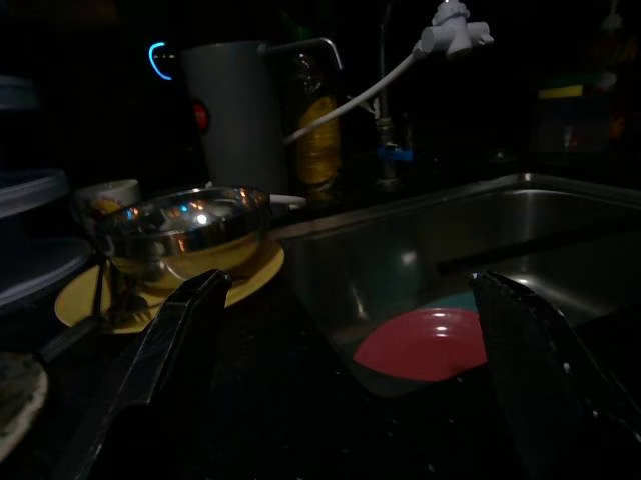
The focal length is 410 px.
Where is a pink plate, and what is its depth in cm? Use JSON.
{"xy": [428, 344], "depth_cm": 48.8}
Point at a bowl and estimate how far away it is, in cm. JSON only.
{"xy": [167, 239], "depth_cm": 33.8}
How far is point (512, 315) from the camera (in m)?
0.087
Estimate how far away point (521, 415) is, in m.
0.080
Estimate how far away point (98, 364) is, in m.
0.294
